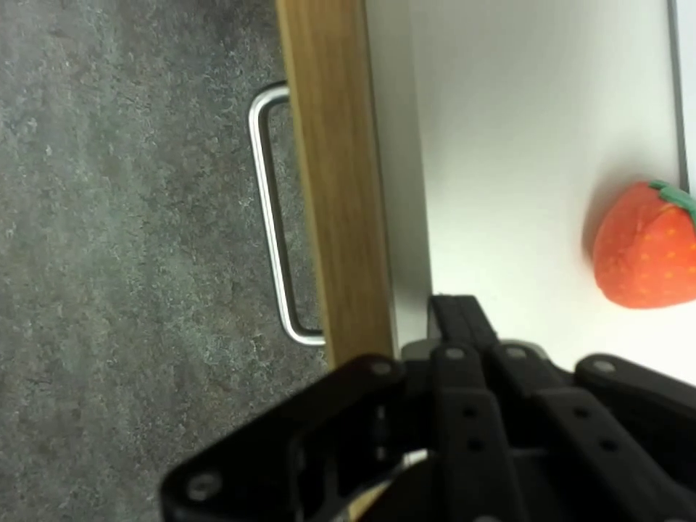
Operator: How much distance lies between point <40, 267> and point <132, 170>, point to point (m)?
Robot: about 0.298 m
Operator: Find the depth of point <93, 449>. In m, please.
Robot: about 1.237 m
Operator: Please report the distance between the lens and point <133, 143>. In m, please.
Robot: about 0.998 m
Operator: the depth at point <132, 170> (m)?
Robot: about 1.015 m
